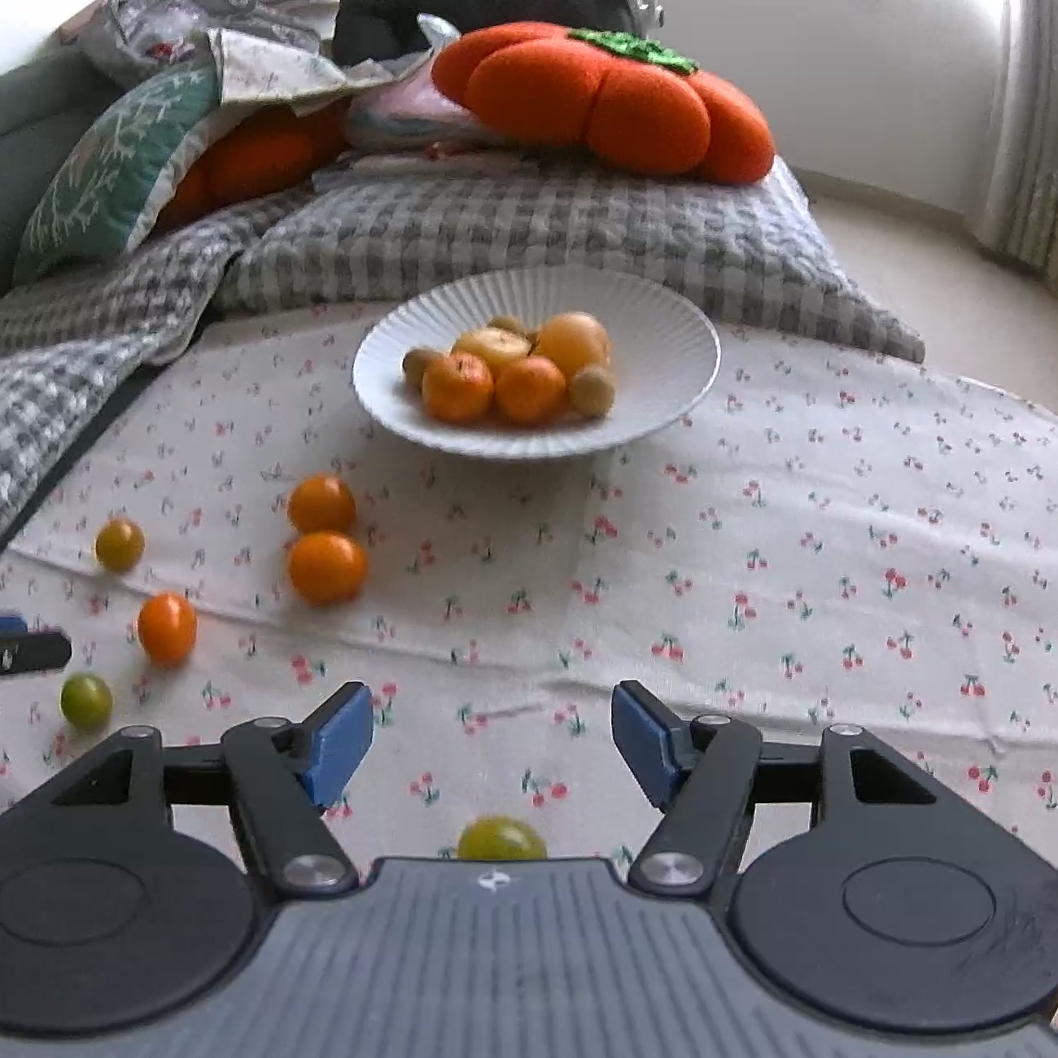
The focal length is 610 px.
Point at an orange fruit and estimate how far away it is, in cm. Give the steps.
Location: (326, 563)
Edges: (320, 531), (334, 602)
Apparent size = √((334 − 320)² + (602 − 531)²) = 72 px
Actual size ≈ 3.4 cm
Distance from the camera = focal length × actual size / apparent size = 610 × 3.4 / 72 = 28.8 cm
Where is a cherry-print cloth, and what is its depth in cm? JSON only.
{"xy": [887, 545], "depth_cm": 26.7}
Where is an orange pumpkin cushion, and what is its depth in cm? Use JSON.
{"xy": [625, 97], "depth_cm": 40.9}
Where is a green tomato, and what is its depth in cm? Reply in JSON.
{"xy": [489, 839], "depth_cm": 18.0}
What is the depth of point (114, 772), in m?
0.07
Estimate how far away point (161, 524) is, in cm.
33.4
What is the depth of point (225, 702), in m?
0.25
